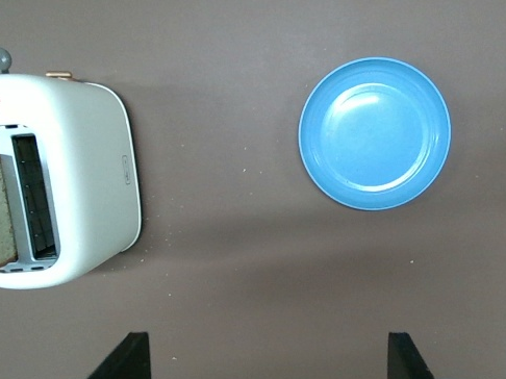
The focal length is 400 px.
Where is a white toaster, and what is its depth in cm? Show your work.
Location: (57, 131)
Edges: (34, 76), (68, 280)
Size in pixels = sqrt((68 - 34)**2 + (280 - 76)**2) = 207 px
True size ~ 21.1 cm
Distance from the camera = focal length * true size / size in pixels = 400 * 21.1 / 207 = 40.8 cm
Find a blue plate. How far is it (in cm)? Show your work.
Location: (374, 123)
Edges: (374, 57), (374, 209)
Size in pixels = 209 - 57 = 152 px
True size ~ 20.0 cm
Distance from the camera = focal length * true size / size in pixels = 400 * 20.0 / 152 = 52.6 cm
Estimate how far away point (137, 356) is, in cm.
13.9
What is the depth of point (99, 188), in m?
0.449
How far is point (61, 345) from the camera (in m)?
0.602
